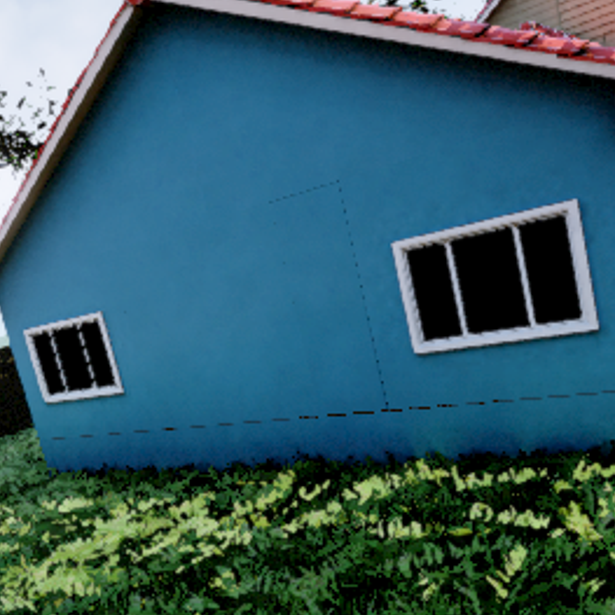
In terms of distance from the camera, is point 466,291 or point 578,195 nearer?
point 578,195

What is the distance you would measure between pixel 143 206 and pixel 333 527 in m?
5.44

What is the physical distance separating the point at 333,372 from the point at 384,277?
149 cm

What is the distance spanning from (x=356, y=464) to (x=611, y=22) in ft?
63.4

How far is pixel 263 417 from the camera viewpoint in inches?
434

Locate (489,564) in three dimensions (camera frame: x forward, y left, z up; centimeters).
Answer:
(735, -167, -246)

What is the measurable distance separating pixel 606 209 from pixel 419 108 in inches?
88.8

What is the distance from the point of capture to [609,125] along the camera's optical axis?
853 centimetres

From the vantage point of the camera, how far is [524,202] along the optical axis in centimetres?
898

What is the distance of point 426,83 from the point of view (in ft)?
30.1

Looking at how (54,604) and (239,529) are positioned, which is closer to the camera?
(54,604)

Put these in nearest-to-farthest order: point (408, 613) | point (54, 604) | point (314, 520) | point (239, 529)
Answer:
point (408, 613) < point (54, 604) < point (314, 520) < point (239, 529)

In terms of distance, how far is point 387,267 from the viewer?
978cm

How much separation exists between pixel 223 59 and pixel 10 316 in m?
6.13

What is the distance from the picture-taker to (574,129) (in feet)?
28.4

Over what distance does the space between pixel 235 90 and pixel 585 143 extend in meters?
4.22

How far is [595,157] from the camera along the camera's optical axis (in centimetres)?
863

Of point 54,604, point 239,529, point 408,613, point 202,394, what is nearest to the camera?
point 408,613

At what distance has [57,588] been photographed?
7885 mm

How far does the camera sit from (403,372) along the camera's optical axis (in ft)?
32.6

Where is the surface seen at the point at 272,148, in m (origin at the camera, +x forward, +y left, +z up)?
(10.14, 0.54, 2.02)

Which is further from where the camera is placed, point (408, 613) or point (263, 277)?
point (263, 277)

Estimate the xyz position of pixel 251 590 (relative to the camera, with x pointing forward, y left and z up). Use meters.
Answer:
(7.10, 0.55, -2.77)
